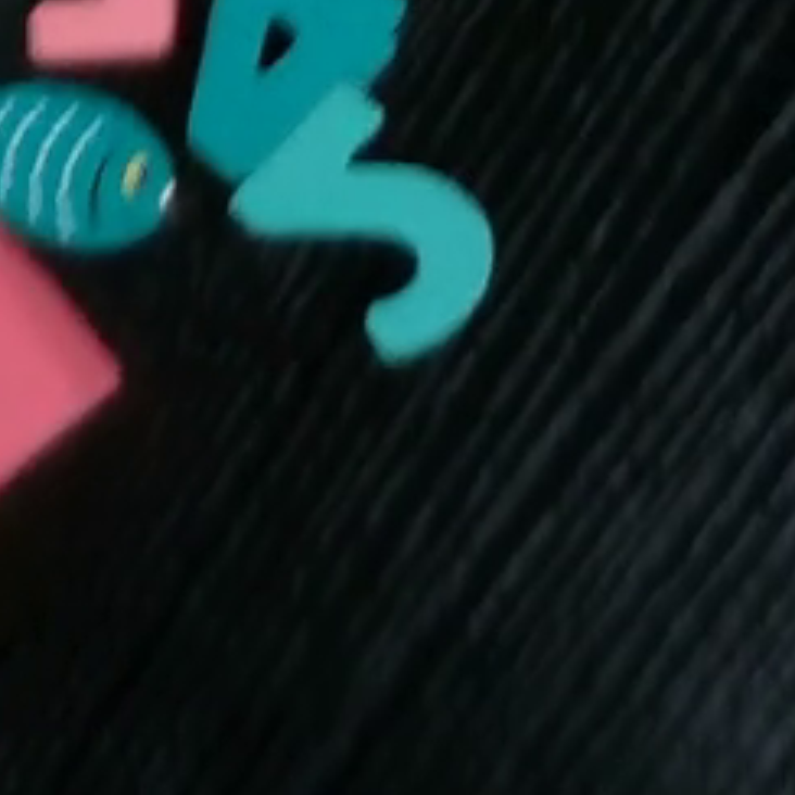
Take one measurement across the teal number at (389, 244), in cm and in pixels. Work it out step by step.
True span ≈ 3.9 cm
Edge pixels: (284, 139), (466, 321)
Span in pixels = √((466 − 284)² + (321 − 139)²) = 257 px
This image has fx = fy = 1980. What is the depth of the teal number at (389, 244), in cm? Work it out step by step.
Depth = focal length × true span / span in pixels = 1980 × 3.9 / 257 = 30.0 cm
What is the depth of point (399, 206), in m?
0.300
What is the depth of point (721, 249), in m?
0.293
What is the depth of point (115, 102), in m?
0.313
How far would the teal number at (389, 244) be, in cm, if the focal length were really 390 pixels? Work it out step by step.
Depth = focal length × true span / span in pixels = 390 × 3.9 / 257 = 5.9 cm
